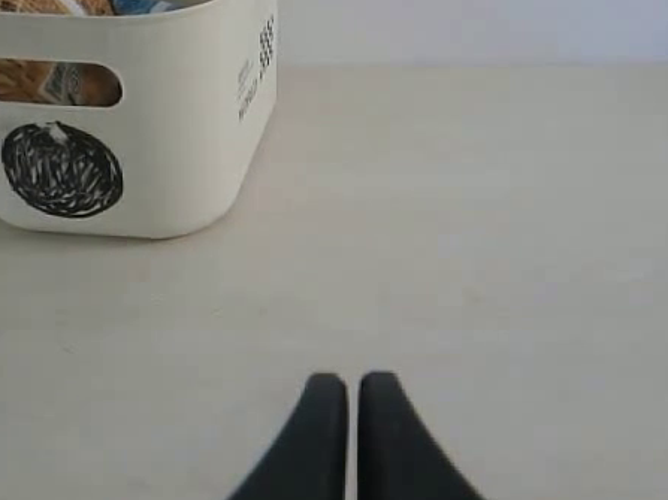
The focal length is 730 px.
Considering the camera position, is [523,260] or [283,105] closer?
[523,260]

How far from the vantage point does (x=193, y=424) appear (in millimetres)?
340

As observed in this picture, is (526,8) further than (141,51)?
Yes

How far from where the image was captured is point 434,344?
0.380 m

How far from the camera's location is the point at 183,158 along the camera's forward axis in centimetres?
41.9

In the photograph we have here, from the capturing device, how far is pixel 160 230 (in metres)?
0.449

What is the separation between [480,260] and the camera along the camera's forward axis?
1.433 feet

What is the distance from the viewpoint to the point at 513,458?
0.322 m

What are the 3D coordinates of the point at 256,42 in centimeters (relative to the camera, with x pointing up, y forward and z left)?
(13.6, 48.1, 5.1)

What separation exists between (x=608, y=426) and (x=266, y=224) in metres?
0.236

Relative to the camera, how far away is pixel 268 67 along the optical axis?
0.541 metres

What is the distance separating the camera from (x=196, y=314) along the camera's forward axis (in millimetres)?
401

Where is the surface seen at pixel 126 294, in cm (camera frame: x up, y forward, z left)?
(-2.5, 41.6, 11.5)

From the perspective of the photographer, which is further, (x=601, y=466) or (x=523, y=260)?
(x=523, y=260)

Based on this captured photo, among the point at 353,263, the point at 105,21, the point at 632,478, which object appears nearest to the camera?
the point at 632,478

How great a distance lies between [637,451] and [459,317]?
0.111 m

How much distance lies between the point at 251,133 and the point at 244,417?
9.10 inches

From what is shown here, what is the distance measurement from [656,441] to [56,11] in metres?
0.381

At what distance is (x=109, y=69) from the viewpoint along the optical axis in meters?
0.376

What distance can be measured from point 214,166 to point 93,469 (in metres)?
0.188

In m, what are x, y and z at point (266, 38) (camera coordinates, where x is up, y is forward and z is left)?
(0.149, 0.517, 0.047)

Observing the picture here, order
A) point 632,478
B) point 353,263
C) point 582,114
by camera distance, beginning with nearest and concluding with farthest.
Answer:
point 632,478 < point 353,263 < point 582,114

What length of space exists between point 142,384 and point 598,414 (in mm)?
215
